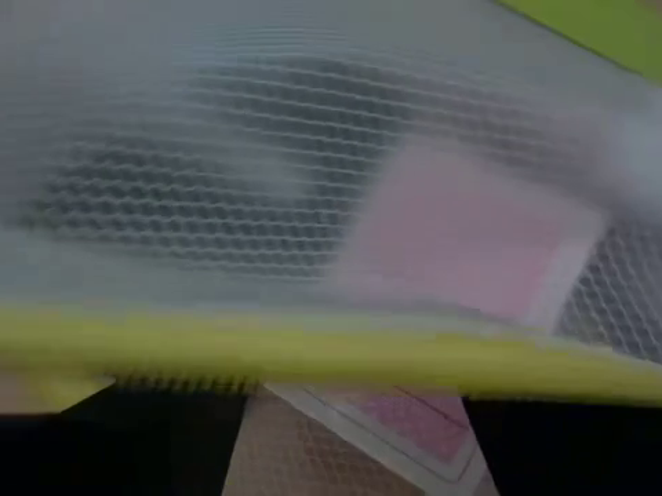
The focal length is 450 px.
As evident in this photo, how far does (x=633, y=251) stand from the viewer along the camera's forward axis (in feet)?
0.483

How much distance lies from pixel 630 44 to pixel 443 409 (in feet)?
0.509

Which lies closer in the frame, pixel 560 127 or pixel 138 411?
pixel 138 411

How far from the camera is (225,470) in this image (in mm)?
83

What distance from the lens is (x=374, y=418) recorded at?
0.144 metres

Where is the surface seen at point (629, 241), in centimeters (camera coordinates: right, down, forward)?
(9.6, -0.2, 14.8)

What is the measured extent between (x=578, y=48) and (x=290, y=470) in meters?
0.186

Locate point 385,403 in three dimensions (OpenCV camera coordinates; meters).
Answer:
(0.017, 0.050, 0.144)

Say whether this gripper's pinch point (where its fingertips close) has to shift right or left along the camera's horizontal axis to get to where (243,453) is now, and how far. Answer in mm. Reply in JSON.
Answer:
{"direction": "left", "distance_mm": 33}

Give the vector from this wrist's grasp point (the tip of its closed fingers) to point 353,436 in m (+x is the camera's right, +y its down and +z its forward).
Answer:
(0.003, 0.041, 0.034)

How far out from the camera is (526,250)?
0.492ft

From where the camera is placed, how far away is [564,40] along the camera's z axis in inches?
6.98

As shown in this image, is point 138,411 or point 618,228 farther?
point 618,228

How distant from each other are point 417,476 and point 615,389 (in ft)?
0.293

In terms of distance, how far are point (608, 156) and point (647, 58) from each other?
54mm

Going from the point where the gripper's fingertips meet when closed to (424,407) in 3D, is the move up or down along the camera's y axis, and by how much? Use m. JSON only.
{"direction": "down", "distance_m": 0.031}

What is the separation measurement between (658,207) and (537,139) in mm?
44

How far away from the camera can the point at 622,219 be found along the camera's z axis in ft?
0.492

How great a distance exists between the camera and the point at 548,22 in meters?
0.179

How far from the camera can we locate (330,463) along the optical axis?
14.3cm

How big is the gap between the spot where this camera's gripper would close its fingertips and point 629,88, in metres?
0.141

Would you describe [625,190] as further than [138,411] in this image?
Yes

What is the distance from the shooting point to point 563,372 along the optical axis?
73 millimetres

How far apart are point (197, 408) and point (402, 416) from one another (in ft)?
0.304

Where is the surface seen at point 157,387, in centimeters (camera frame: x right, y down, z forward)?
(-2.6, 2.1, 6.5)
